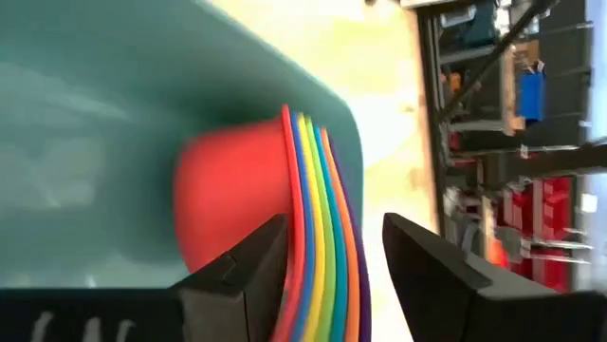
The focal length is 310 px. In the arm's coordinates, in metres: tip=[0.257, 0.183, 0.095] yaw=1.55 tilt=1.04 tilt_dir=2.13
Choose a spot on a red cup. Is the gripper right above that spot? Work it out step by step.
Red cup: at (229, 200)
Where the gripper would land: (331, 224)
Offset right in the image ≈ -0.010 m
Offset up in the image ≈ 0.009 m
Image right, in the arm's axes = (cos(yaw), sin(yaw)) = (cos(1.55), sin(1.55)) = (0.021, 1.000)
Image up, in the arm's axes = (-sin(yaw), cos(yaw)) = (-1.000, 0.021)
Move = offset right × image right + offset up × image up = -0.010 × (0.021, 1.000) + 0.009 × (-1.000, 0.021) = (-0.009, -0.010) m
New position = tip + move = (0.257, 0.183) + (-0.009, -0.010) = (0.248, 0.173) m
Length of the move = √((-0.009)² + (-0.010)²) = 0.013 m
Lined up (within 0.02 m)? 0.013 < 0.02, so yes
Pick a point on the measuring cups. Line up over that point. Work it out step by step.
Measuring cups: at (313, 238)
Where the gripper would land: (331, 224)
Offset right in the image ≈ -0.008 m
Offset up in the image ≈ -0.005 m
Image right, in the arm's axes = (cos(yaw), sin(yaw)) = (cos(1.55), sin(1.55)) = (0.021, 1.000)
Image up, in the arm's axes = (-sin(yaw), cos(yaw)) = (-1.000, 0.021)
Move = offset right × image right + offset up × image up = -0.008 × (0.021, 1.000) + (-0.005) × (-1.000, 0.021) = (0.005, -0.008) m
New position = tip + move = (0.257, 0.183) + (0.005, -0.008) = (0.262, 0.175) m
Length of the move = √(0.005² + (-0.008)²) = 0.009 m
Lined up before the move (within 0.02 m)? 0.009 < 0.02, so yes
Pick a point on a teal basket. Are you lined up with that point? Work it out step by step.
Teal basket: at (115, 105)
Where the gripper would land: (331, 224)
Offset right in the image ≈ -0.034 m
Offset up in the image ≈ 0.054 m
Image right, in the arm's axes = (cos(yaw), sin(yaw)) = (cos(1.55), sin(1.55)) = (0.021, 1.000)
Image up, in the arm's axes = (-sin(yaw), cos(yaw)) = (-1.000, 0.021)
Move = offset right × image right + offset up × image up = -0.034 × (0.021, 1.000) + 0.054 × (-1.000, 0.021) = (-0.055, -0.033) m
New position = tip + move = (0.257, 0.183) + (-0.055, -0.033) = (0.202, 0.150) m
Length of the move = √((-0.055)² + (-0.033)²) = 0.064 m
Lined up (within 0.02 m)? 0.064 ≥ 0.02, so no
